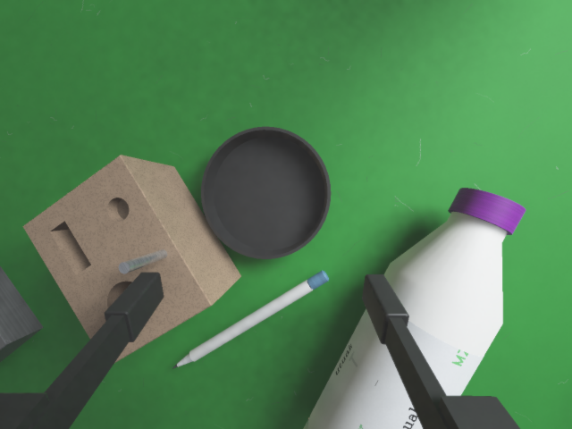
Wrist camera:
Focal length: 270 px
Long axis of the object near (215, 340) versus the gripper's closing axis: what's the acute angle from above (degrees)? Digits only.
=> 34
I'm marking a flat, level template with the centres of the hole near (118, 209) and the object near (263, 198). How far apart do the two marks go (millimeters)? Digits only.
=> 71
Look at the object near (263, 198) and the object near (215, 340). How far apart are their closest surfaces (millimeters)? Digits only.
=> 22
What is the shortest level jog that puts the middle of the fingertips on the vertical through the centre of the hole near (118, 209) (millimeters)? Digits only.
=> 86
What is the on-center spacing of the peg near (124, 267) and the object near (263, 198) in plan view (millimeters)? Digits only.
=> 56
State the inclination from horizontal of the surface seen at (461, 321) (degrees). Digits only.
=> 2
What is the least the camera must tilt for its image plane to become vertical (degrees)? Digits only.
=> 82
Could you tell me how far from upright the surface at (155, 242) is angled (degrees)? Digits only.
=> 90
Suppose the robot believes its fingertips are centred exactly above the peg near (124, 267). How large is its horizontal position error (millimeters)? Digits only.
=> 55
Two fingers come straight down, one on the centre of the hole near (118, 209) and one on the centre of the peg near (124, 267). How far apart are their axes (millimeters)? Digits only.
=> 34
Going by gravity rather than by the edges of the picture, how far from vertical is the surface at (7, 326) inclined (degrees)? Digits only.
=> 0
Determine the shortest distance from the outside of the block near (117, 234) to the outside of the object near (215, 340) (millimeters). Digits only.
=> 25
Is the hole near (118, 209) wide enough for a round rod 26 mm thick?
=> no
